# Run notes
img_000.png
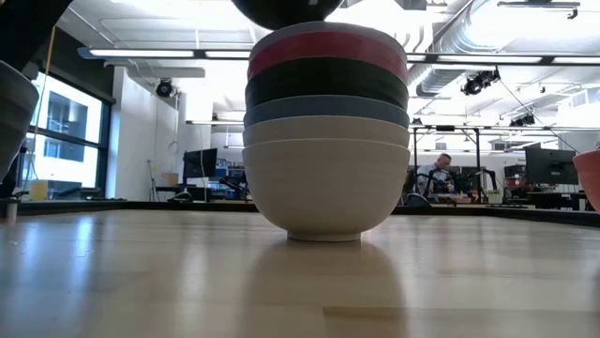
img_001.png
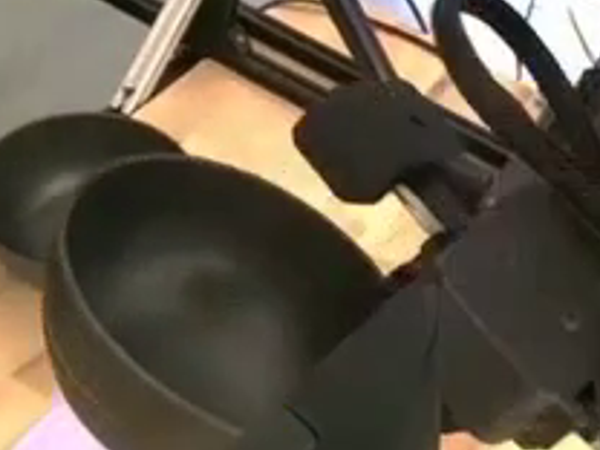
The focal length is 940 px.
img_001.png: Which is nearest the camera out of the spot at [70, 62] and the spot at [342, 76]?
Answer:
spot at [342, 76]
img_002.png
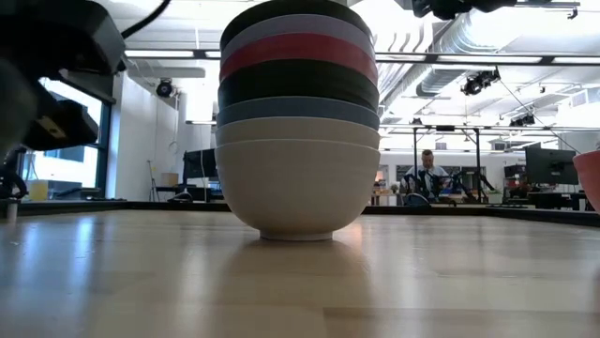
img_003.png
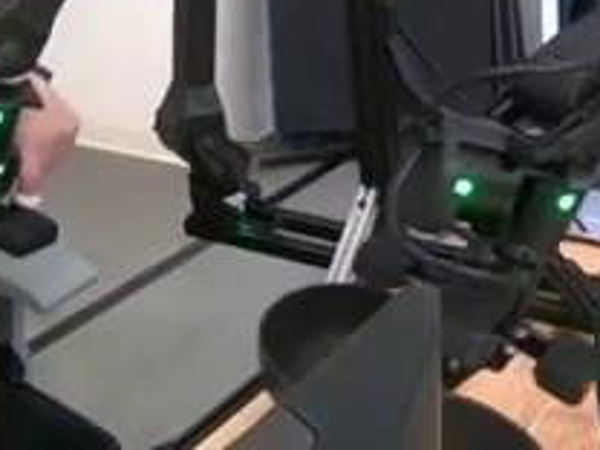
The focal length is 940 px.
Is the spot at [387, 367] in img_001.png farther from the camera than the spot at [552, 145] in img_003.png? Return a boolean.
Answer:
False
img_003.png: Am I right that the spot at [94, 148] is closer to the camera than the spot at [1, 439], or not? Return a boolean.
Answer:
False
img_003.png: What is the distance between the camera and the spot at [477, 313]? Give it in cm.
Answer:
62.1
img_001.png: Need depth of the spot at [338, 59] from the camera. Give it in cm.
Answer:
88.4
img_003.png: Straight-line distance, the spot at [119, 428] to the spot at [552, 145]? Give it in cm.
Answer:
185.6
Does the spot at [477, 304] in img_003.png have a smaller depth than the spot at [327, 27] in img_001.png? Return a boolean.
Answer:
True
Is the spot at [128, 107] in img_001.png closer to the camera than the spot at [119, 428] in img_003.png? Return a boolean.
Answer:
True
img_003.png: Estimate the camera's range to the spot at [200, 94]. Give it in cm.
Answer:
100.6
